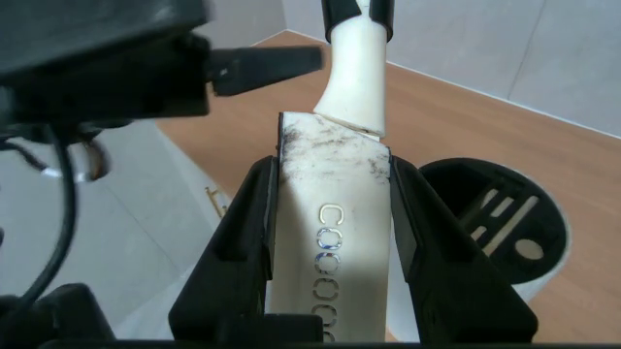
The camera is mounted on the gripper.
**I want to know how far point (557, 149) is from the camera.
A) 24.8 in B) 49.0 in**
A) 24.8 in

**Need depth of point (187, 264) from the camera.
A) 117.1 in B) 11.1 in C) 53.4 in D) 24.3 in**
C) 53.4 in

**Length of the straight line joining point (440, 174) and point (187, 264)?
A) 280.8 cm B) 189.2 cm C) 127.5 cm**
C) 127.5 cm

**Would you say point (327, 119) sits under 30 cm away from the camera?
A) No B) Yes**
B) Yes

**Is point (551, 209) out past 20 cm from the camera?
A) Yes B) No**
A) Yes

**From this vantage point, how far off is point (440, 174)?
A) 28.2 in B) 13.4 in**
B) 13.4 in

